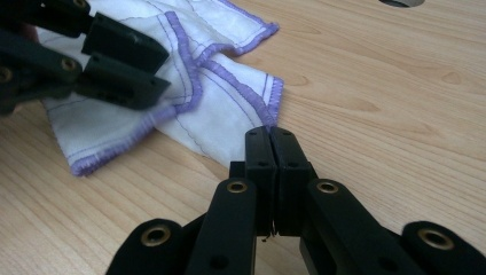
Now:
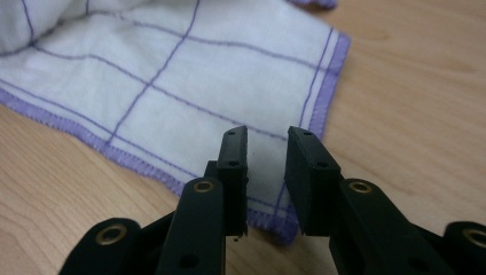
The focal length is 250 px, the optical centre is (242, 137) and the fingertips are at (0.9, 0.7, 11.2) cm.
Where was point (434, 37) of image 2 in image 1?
[348, 80]
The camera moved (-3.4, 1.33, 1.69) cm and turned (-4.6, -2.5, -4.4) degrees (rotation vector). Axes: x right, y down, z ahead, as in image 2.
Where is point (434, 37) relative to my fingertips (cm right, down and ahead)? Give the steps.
In image 1: (348, 80)
Lens distortion: small
With the camera's turn undone = (348, 80) rotated by (4.6, 2.5, 4.4) degrees = (369, 66)
Shift in x = 369 - 434 = -65 px
Pixels from centre = 369 - 242 = 127 px
Depth = (focal length * move right - pixels from centre * move ahead) / shift = (250 * (-3.4) - 127 * 1.69) / (-65) = (-850 - 214.63) / (-65) = -1064.63 / (-65) = 16.4 cm
Right of the camera: about 12.8 cm
Down from the camera: about -6.6 cm
Offset = (right, down, depth) - fingertips = (12.8, -6.6, 16.4) - (0.9, 0.7, 11.2) = (11.9, -7.3, 5.2) cm
Between the fingers? no
